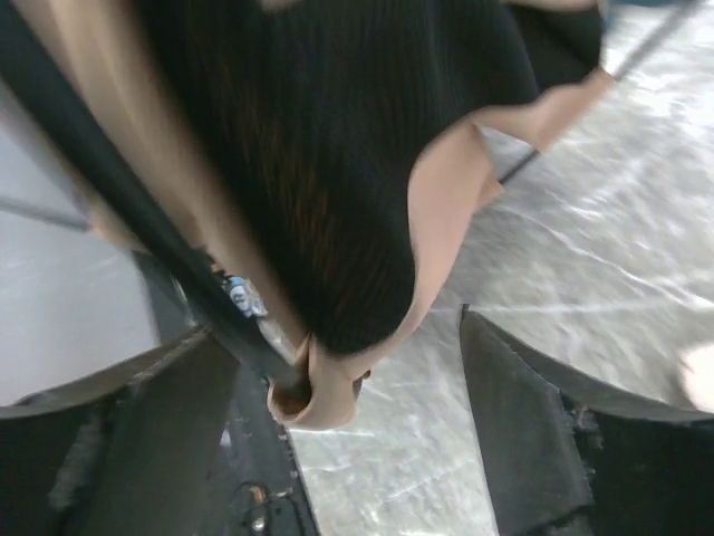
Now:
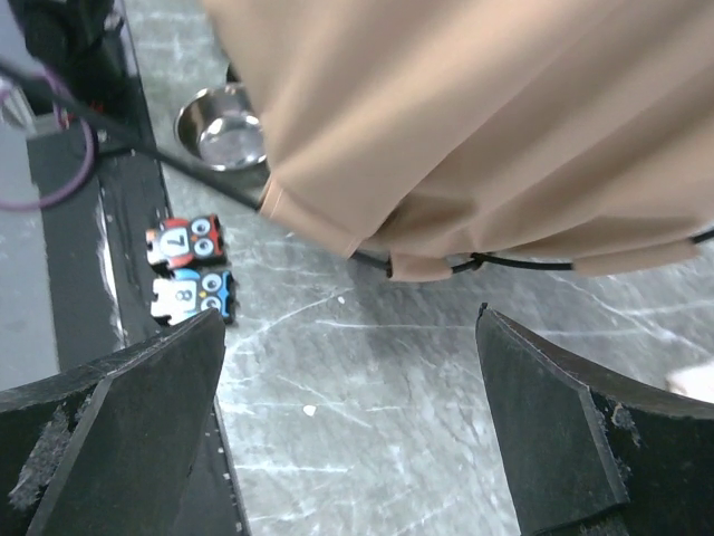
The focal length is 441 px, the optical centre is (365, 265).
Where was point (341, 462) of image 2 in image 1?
[370, 429]
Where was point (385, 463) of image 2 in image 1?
[406, 430]
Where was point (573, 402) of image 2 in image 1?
on the gripper
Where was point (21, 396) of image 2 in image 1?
on the gripper
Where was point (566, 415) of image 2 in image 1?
on the gripper
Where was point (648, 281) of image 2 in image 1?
[685, 248]
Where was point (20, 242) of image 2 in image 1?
[123, 261]
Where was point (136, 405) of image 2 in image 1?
on the gripper
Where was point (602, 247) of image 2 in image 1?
moved
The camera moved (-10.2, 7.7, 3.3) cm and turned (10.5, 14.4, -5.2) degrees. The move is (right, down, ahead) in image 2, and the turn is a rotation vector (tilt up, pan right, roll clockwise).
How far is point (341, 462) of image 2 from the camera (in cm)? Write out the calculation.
Match in image 1: (370, 429)
Lens distortion: small
Corrected for the turn = (370, 429) rotated by (-10.5, -14.4, 5.2) degrees = (231, 532)
Disparity in x = 231 - 341 = -110 px
Pixels from centre = 231 - 365 = -134 px
Depth = (focal length * move right - pixels from centre * move ahead) / disparity = (441 * (-10.2) - (-134) * 3.3) / (-110) = (-4498.2 - (-442.2)) / (-110) = -4056 / (-110) = 36.9 cm
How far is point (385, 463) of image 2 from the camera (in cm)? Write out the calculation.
Match in image 1: (406, 430)
Lens distortion: small
Corrected for the turn = (406, 430) rotated by (-10.5, -14.4, 5.2) degrees = (272, 532)
Disparity in x = 272 - 385 = -113 px
Pixels from centre = 272 - 365 = -93 px
Depth = (focal length * move right - pixels from centre * move ahead) / disparity = (441 * (-10.2) - (-93) * 3.3) / (-113) = (-4498.2 - (-306.9)) / (-113) = -4191.3 / (-113) = 37.1 cm
